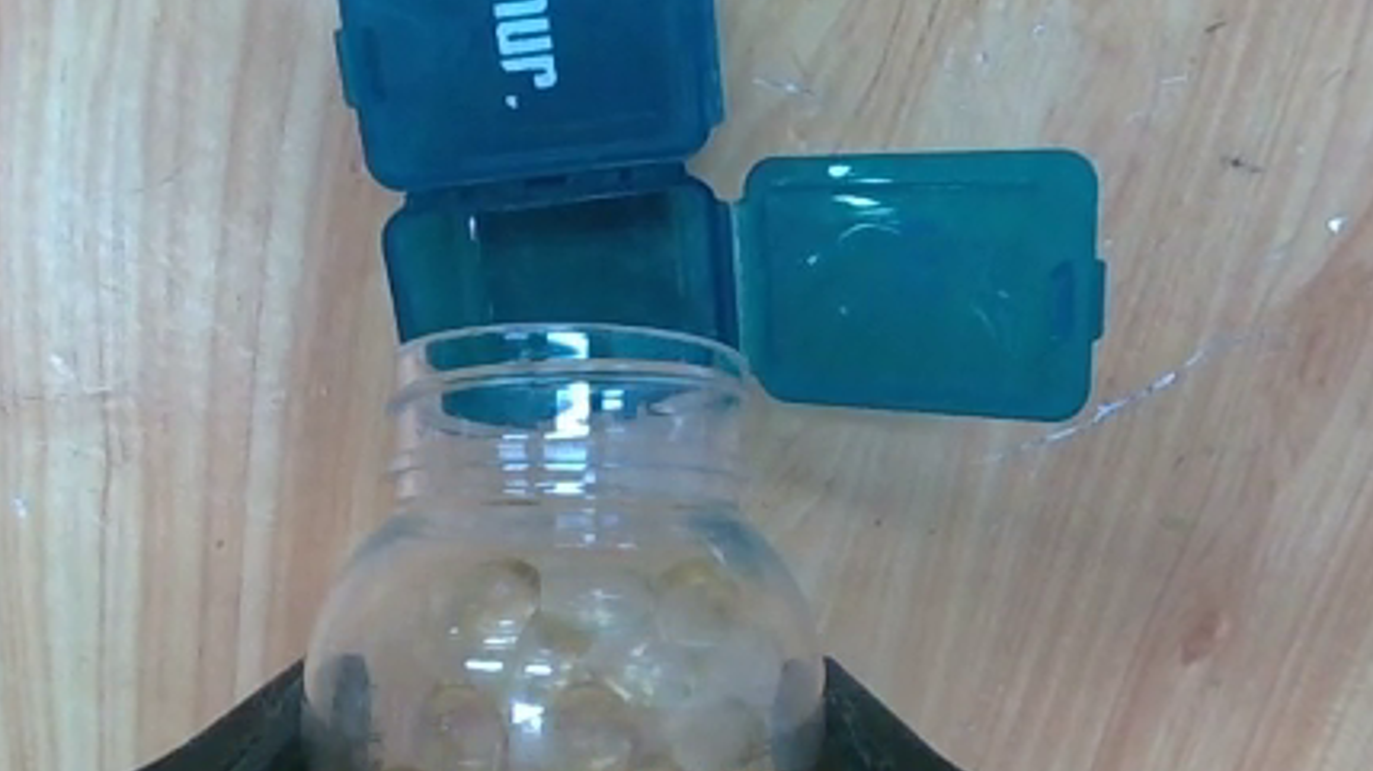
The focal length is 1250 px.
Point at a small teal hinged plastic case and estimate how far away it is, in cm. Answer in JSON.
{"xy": [526, 43], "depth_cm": 13.2}
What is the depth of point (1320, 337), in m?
0.177
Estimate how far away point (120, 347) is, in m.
0.163
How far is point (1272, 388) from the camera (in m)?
0.179
